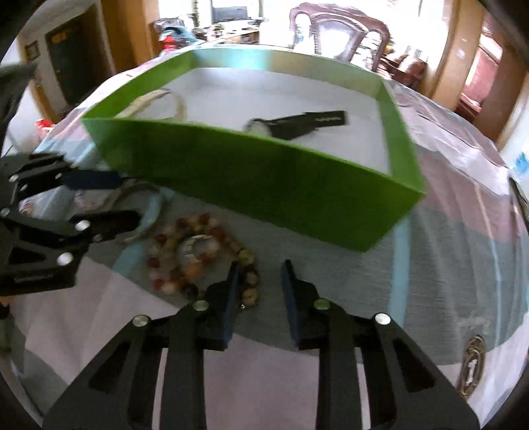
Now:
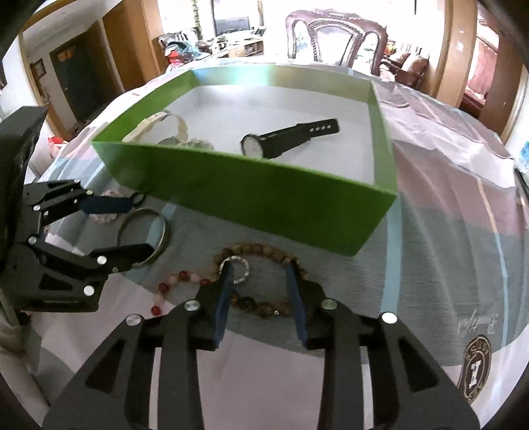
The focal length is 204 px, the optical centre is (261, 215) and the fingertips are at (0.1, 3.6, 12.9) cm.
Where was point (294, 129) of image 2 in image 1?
[302, 117]
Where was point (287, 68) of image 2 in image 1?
[294, 54]
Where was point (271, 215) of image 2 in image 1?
[277, 204]
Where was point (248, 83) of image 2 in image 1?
[252, 67]
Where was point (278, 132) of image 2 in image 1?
[286, 119]
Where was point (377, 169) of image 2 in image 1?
[394, 166]
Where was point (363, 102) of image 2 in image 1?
[371, 96]
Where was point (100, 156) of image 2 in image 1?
[90, 135]
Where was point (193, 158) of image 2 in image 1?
[194, 136]
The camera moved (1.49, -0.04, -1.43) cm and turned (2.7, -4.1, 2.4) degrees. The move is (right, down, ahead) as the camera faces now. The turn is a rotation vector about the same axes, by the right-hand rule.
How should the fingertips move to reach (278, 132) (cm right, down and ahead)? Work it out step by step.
Match in image 1: (286, 119)
Lens distortion: small
Corrected for the turn = (286, 119) rotated by (-2.7, 4.1, -2.4) degrees = (296, 128)
Shift in x = 296 − 278 = 18 px
Pixels from centre = 296 − 261 = 35 px
Depth = (focal length × move right − pixels from centre × move ahead) ÷ shift = (204 × 1.49 − 35 × (-1.43)) ÷ 18 = (303.96 − (-50.05)) ÷ 18 = 354.01 ÷ 18 = 19.7 cm
Right of the camera ≈ 1.7 cm
Down from the camera ≈ -8.5 cm
From the fingertips = (right, down, depth) − fingertips = (1.7, -8.5, 19.7) − (0.1, 3.6, 12.9) = (1.6, -12.1, 6.8) cm
Would closing now pinch that exact spot? no
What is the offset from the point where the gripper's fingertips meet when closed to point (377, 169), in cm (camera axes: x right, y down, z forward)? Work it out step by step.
Match in image 1: (394, 166)
Lens distortion: too large to triangulate
Depth by eye ≈ 12.8 cm
Right of the camera ≈ 8.4 cm
Down from the camera ≈ -3.3 cm
From the fingertips = (right, down, depth) − fingertips = (8.4, -3.3, 12.8) − (0.1, 3.6, 12.9) = (8.3, -6.9, -0.1) cm
Would closing now pinch that exact spot? no
